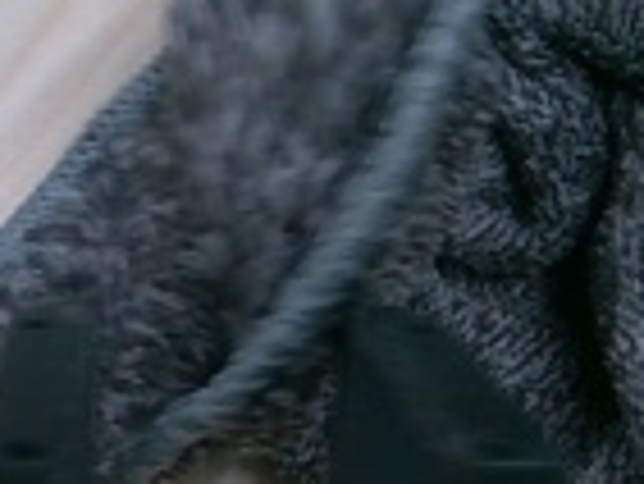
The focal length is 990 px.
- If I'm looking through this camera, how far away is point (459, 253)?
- ~6.3 in
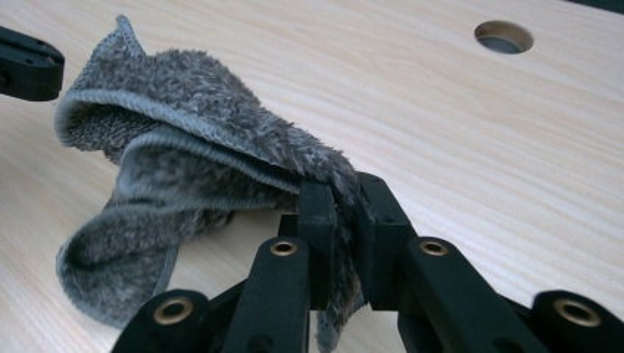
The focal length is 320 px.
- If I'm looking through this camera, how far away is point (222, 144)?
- ~3.8 in
